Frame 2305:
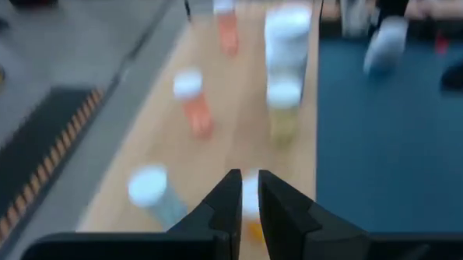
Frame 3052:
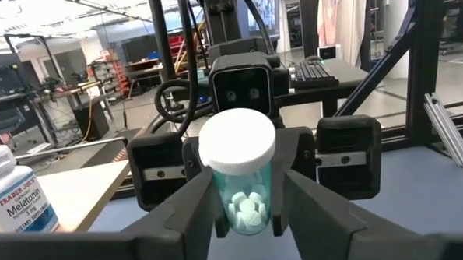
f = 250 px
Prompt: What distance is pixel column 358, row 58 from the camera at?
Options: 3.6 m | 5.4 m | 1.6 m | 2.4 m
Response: 3.6 m

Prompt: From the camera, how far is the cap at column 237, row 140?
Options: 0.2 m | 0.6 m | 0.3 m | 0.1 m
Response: 0.1 m

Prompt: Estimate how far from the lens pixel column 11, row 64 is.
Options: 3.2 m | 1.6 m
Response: 3.2 m

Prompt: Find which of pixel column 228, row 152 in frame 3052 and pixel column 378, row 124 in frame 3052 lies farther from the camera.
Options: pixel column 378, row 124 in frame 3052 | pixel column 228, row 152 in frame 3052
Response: pixel column 378, row 124 in frame 3052

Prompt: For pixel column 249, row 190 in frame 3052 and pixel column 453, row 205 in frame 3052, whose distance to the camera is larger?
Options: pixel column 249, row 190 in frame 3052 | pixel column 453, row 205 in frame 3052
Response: pixel column 453, row 205 in frame 3052

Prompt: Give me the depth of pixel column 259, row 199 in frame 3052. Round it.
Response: 0.1 m

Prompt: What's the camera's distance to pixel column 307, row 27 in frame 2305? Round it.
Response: 0.2 m

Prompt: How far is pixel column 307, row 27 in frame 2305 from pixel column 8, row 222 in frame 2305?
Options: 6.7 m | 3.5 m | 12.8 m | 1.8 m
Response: 1.8 m

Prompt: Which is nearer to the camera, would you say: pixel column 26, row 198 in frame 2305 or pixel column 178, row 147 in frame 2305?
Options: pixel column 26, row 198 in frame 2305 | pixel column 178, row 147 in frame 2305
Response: pixel column 178, row 147 in frame 2305

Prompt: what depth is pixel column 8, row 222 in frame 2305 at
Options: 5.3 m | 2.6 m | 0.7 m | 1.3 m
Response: 1.3 m

